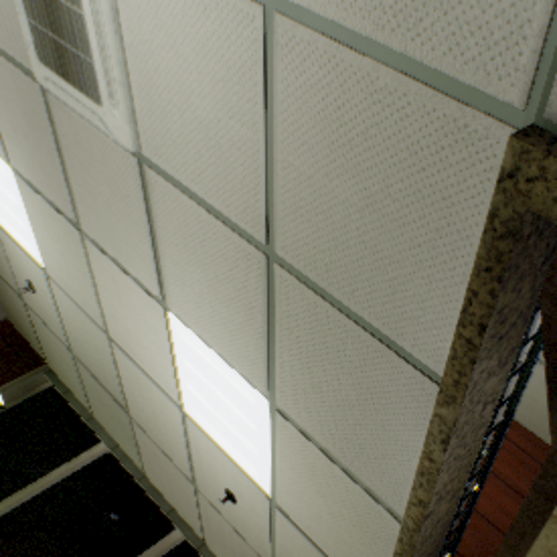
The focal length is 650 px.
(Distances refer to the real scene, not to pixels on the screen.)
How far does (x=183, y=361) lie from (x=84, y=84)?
171cm

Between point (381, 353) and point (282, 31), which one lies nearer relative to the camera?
point (282, 31)

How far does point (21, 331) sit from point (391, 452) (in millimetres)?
6323

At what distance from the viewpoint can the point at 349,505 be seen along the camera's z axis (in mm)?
3253

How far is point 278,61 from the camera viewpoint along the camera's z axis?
2270 millimetres

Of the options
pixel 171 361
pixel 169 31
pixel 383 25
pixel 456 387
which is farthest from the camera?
pixel 171 361

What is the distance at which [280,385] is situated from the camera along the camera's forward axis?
328 centimetres

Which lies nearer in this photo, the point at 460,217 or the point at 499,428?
the point at 460,217

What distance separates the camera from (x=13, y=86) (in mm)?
4398

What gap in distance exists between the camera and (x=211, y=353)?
150 inches

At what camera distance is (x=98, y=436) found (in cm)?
698

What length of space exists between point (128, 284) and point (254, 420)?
129 centimetres

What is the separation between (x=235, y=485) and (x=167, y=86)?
9.10 feet

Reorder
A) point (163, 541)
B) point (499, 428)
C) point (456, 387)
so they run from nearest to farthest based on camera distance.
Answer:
point (456, 387) < point (499, 428) < point (163, 541)

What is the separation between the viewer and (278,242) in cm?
273

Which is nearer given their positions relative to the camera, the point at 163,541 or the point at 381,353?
the point at 381,353

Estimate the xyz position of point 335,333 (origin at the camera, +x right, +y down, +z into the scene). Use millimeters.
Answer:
(246, 239, 2679)

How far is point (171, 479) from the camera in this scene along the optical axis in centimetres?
581

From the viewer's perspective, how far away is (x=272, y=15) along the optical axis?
2.22 metres

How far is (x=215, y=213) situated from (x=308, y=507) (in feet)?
5.89

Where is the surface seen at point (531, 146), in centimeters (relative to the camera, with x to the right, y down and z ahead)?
(60, -30, 152)

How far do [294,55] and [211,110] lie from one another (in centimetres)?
61

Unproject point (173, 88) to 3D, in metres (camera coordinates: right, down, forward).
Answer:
(-0.42, -0.77, 2.88)
